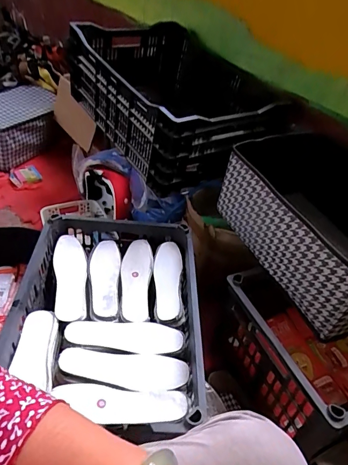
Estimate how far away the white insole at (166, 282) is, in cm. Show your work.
Edge pixels: (167, 241), (168, 322)
Actual size ≈ 17.8 cm
Size in the image = √((168 - 167)² + (322 - 241)²) = 81 px
Focal length ≈ 370 px
Distance from the camera = focal length × actual size / size in the image = 370 × 17.8 / 81 = 81.3 cm
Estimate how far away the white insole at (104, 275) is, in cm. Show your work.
Edge pixels: (104, 240), (104, 320)
Actual size ≈ 17.2 cm
Size in the image = 320 - 240 = 80 px
Distance from the camera = focal length × actual size / size in the image = 370 × 17.2 / 80 = 79.5 cm
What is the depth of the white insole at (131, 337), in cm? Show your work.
Edge pixels: (64, 334), (184, 339)
Actual size ≈ 23.0 cm
Size in the image = √((184 - 64)² + (339 - 334)²) = 120 px
Distance from the camera = focal length × actual size / size in the image = 370 × 23.0 / 120 = 70.9 cm
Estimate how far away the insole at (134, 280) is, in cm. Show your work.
Edge pixels: (136, 239), (136, 322)
Actual size ≈ 18.2 cm
Size in the image = 322 - 239 = 83 px
Distance from the camera = focal length × actual size / size in the image = 370 × 18.2 / 83 = 81.1 cm
